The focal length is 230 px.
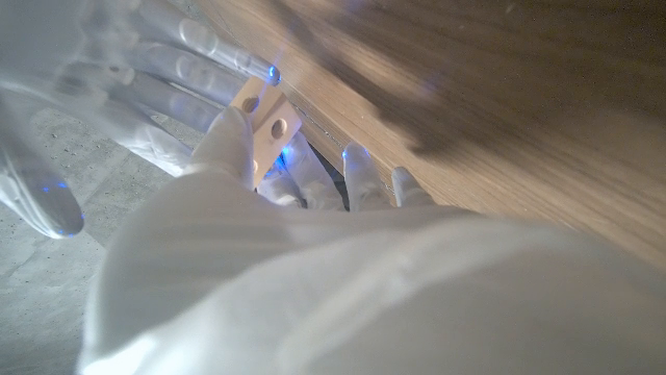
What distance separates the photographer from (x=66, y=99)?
13.9cm

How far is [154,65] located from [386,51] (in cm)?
15.5

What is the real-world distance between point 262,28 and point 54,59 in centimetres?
21.3

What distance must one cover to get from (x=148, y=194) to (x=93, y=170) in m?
0.162

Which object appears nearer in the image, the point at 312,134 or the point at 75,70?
the point at 75,70

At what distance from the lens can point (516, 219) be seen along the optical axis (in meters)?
0.150

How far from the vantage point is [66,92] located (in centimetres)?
13.8

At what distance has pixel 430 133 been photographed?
0.160 m

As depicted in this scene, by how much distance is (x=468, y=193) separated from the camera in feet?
0.573

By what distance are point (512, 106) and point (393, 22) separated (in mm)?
66

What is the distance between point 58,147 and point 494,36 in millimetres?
914

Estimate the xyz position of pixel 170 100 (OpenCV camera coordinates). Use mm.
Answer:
(-112, -61, 165)

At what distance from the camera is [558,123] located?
8.6 centimetres

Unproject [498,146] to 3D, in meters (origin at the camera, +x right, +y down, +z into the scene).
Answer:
(0.087, -0.022, 0.118)

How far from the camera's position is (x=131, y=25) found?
0.148m

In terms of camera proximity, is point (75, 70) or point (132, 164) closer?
point (75, 70)

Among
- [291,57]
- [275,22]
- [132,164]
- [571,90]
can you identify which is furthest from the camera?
[132,164]

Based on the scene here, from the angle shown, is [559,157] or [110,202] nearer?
[559,157]

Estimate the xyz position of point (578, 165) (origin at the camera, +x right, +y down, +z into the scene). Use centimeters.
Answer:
(9.9, -1.0, 9.2)

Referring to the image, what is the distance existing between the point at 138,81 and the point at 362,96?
16.5 centimetres

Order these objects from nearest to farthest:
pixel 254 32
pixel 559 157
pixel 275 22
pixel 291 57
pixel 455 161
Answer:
pixel 559 157, pixel 455 161, pixel 275 22, pixel 291 57, pixel 254 32

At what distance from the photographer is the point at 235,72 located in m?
0.176

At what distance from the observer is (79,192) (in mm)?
683
